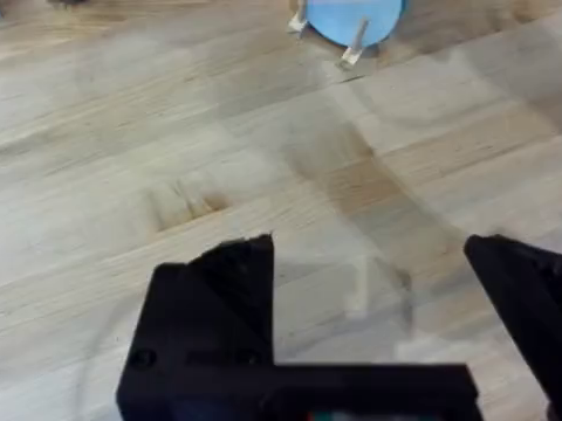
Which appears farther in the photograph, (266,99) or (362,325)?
(266,99)

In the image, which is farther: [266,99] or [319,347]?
[266,99]

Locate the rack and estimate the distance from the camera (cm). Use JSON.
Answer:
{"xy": [351, 53], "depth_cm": 46.0}

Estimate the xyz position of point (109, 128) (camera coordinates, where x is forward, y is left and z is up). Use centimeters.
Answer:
(43.7, 17.7, 8.5)

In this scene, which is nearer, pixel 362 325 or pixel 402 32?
pixel 362 325

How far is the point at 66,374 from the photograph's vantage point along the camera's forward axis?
0.387 m

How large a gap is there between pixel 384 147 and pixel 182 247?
236 mm

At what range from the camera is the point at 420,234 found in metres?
0.443

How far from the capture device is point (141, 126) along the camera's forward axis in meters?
0.440

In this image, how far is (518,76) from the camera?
48.9cm

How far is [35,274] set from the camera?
40.2 cm

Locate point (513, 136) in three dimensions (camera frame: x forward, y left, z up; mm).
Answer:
(474, -255, 82)

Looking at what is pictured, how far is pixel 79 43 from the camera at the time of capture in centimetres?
45.3

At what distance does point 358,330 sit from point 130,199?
0.261 meters

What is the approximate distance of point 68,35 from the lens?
1.488ft

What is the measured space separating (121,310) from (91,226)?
88 mm

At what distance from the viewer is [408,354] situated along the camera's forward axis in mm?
417

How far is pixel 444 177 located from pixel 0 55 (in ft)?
1.590
